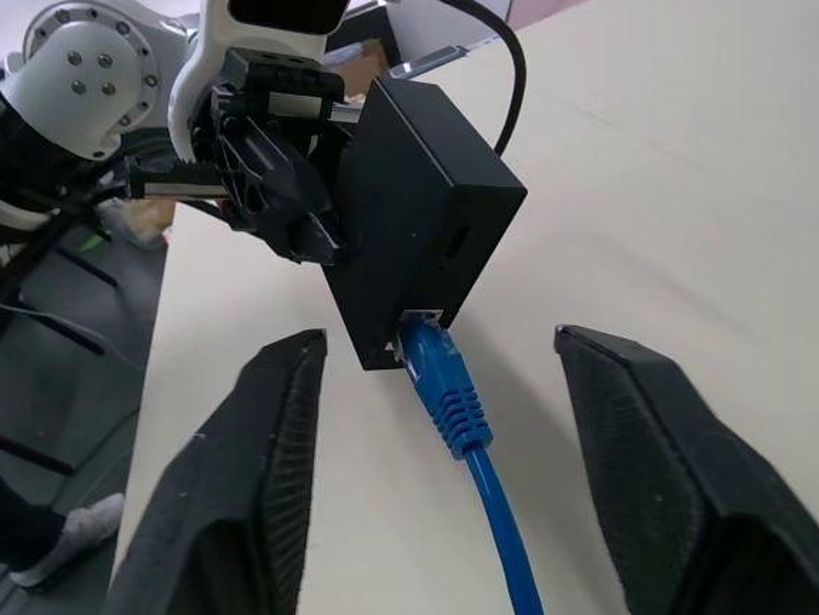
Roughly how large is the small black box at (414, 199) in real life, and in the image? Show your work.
Actual span ≈ 6.0 cm
Opposite edges: (344, 319), (463, 116)
Span in pixels = sqrt((463 - 344)^2 + (319 - 116)^2) = 235 px
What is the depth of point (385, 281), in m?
0.136
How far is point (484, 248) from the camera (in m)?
0.126
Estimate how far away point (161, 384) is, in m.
0.349
